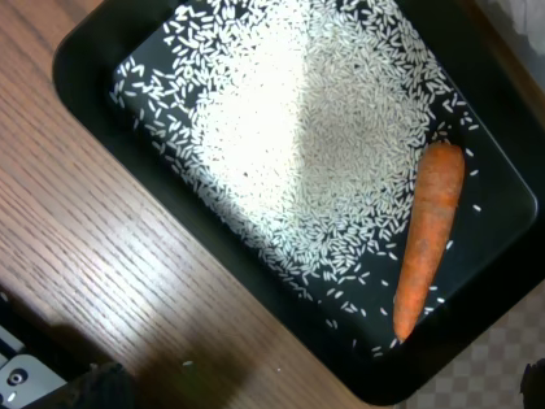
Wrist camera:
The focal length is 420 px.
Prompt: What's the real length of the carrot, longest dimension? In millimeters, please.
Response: Looks like 127 millimetres.

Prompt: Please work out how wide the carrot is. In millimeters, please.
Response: My estimate is 22 millimetres.

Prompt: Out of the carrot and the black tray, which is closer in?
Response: It looks like the carrot is nearer.

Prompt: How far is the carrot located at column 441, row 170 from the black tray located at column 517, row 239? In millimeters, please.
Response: My estimate is 88 millimetres.

